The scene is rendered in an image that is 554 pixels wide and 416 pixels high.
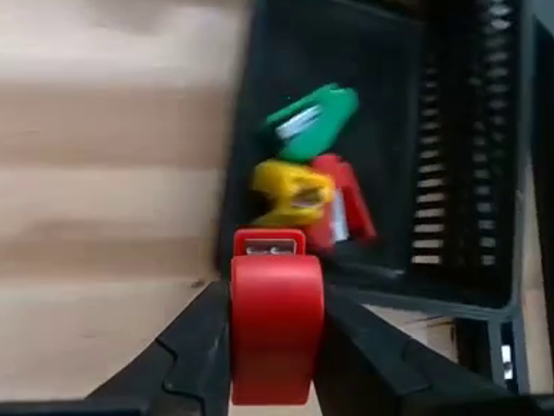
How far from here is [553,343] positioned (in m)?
0.241

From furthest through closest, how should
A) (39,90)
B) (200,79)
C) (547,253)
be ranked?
(547,253) > (200,79) > (39,90)

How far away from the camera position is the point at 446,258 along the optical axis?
0.662 ft

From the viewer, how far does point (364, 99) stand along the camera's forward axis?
222 millimetres

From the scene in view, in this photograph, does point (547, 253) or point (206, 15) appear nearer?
point (206, 15)

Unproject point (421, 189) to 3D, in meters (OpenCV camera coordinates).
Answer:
(0.065, -0.008, 0.221)

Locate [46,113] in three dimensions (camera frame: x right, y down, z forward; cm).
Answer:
(-8.5, -3.5, 16.3)

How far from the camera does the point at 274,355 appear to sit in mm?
87

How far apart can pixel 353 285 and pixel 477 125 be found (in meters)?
0.087

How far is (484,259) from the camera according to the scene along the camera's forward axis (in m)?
0.186

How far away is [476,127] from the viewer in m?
0.204

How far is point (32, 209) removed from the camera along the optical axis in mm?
157

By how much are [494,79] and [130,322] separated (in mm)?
174

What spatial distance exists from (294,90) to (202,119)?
0.161 feet

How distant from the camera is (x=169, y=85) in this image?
0.588 ft

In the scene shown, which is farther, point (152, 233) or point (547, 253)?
point (547, 253)

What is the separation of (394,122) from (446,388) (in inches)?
7.05
